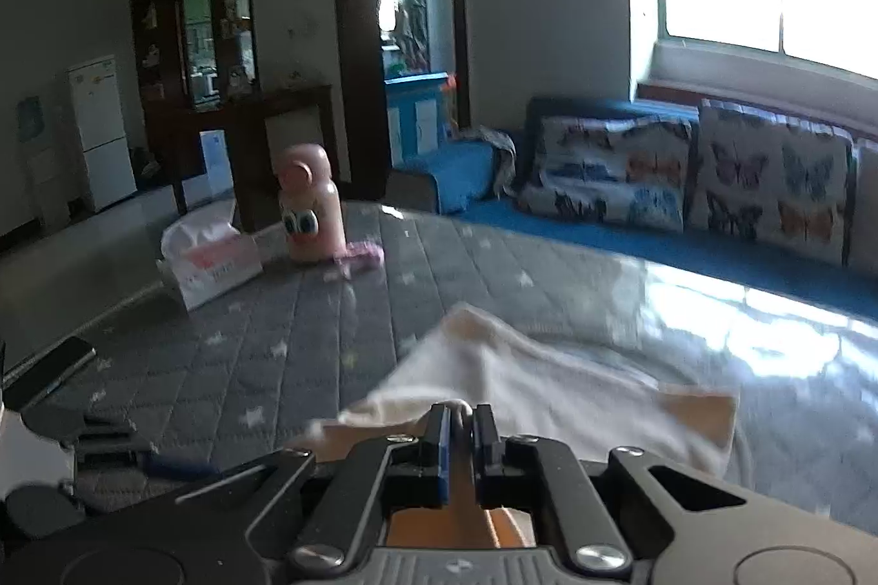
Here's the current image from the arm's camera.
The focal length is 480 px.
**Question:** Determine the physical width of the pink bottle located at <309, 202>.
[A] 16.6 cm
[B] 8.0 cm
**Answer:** [B] 8.0 cm

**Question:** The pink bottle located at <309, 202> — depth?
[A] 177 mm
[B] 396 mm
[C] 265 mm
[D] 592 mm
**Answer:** [D] 592 mm

